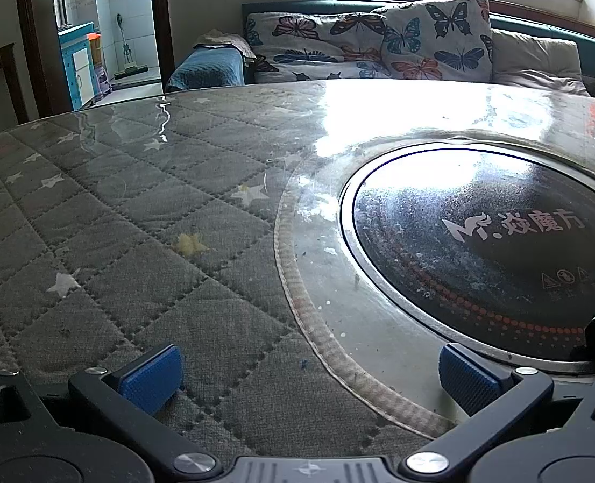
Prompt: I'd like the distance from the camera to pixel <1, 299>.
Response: Roughly 19.2 centimeters.

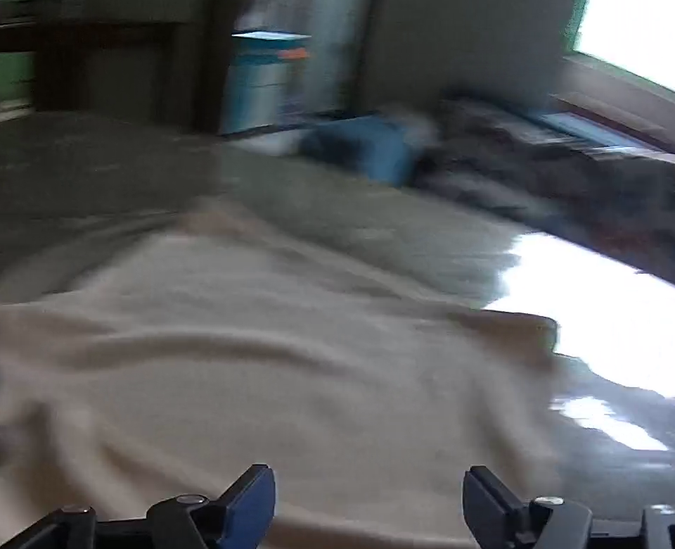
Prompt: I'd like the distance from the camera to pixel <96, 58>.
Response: Roughly 252.7 centimeters.

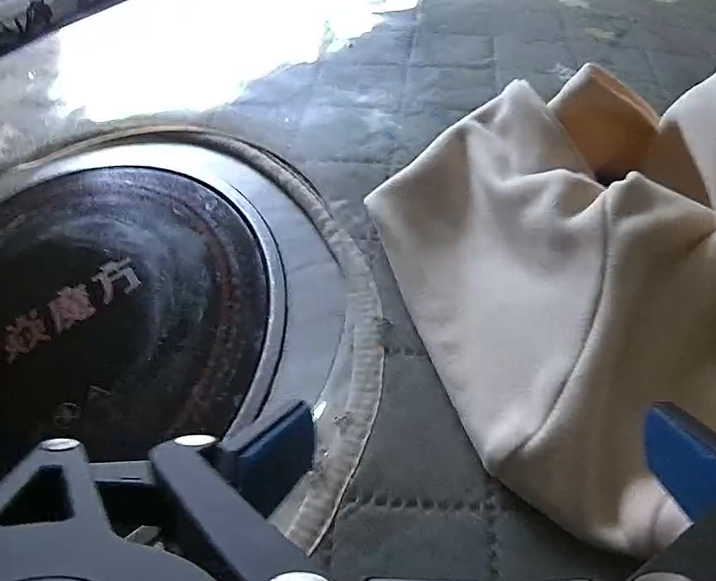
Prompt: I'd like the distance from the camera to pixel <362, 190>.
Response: Roughly 29.6 centimeters.

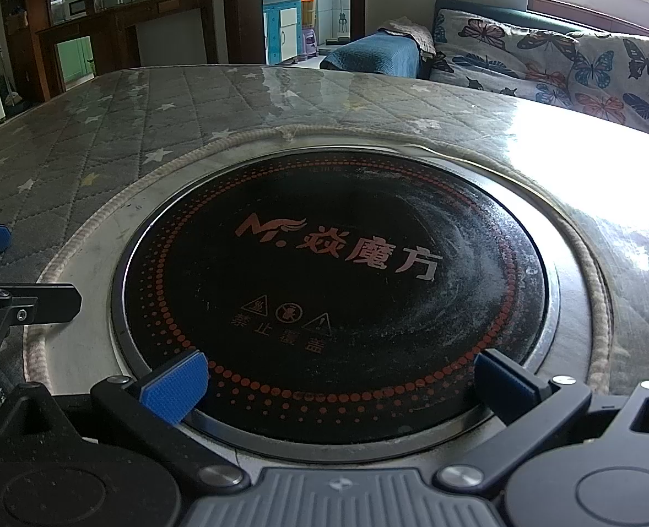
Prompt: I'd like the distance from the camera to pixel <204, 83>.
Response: Roughly 47.8 centimeters.

